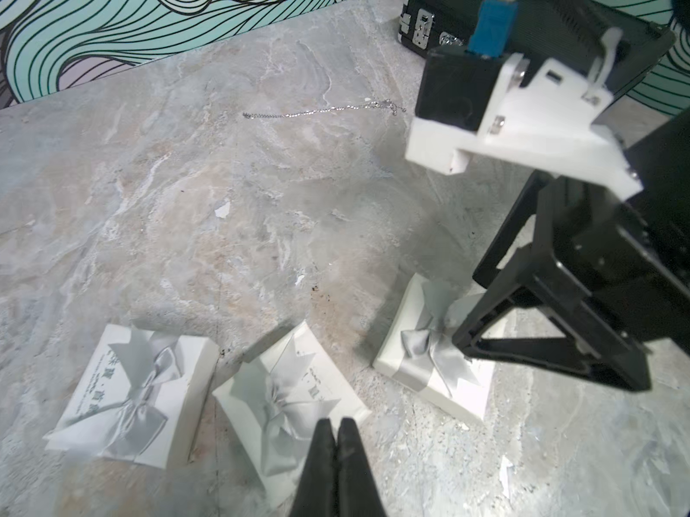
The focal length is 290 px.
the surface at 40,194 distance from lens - 0.30 m.
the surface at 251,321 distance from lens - 0.24 m.
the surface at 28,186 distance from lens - 0.30 m.
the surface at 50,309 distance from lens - 0.24 m.
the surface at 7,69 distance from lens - 0.36 m.
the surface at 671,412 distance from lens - 0.23 m.
